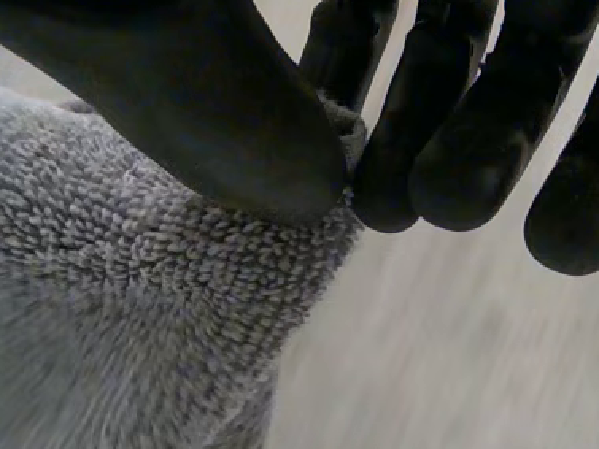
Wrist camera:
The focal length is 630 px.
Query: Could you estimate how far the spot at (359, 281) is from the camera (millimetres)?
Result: 612 millimetres
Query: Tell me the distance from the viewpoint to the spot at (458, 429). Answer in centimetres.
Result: 54.5 centimetres
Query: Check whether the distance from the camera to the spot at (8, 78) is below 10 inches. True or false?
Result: false
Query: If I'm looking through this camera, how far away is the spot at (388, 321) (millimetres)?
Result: 593 millimetres
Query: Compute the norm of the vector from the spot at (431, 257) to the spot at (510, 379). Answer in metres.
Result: 0.138 metres
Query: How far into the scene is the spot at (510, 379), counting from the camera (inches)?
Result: 21.4 inches
